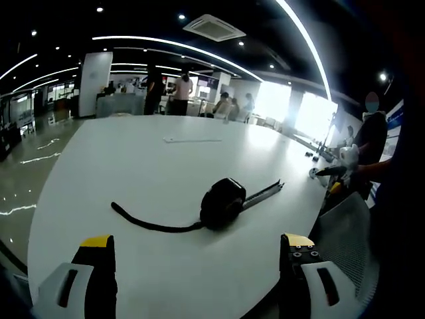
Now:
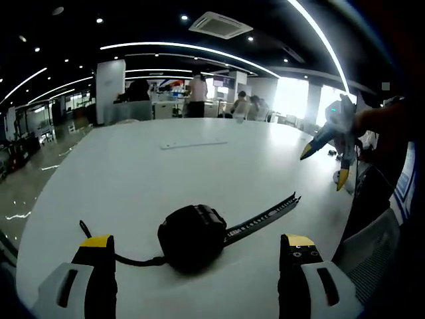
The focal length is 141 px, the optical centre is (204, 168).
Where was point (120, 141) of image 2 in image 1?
[122, 133]
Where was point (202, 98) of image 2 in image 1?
[186, 97]
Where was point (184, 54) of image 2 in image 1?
[172, 52]
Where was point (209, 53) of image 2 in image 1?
[197, 53]
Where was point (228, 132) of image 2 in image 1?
[218, 132]
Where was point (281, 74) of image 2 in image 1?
[265, 78]
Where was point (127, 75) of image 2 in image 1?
[112, 68]
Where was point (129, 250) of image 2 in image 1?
[169, 222]
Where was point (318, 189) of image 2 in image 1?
[297, 180]
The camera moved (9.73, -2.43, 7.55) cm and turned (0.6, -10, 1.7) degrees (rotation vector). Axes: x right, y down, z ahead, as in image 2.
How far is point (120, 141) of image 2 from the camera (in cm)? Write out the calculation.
Match in image 1: (122, 133)
Lens distortion: too large to triangulate
Depth by eye: about 55.4 cm
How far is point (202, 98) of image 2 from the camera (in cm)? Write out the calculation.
Match in image 1: (186, 97)
Lens distortion: too large to triangulate
Depth by eye: about 272.3 cm
